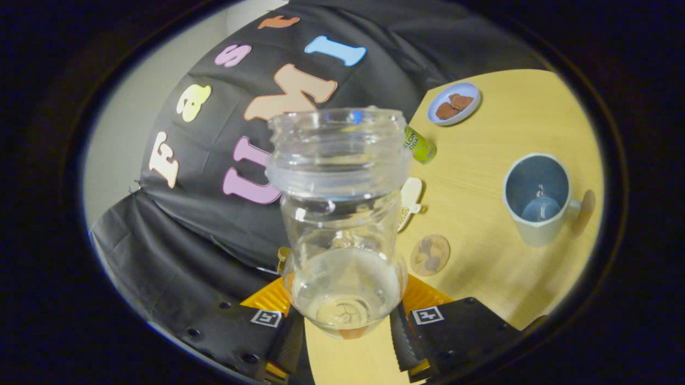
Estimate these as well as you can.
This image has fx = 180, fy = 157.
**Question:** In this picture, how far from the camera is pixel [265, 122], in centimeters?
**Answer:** 66.5

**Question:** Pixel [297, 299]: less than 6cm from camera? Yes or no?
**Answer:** no

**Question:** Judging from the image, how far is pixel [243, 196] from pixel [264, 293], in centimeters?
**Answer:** 79.1

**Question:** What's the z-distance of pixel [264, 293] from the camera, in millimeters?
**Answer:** 86

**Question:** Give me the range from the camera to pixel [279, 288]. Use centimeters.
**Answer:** 9.6

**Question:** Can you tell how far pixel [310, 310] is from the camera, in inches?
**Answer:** 2.9

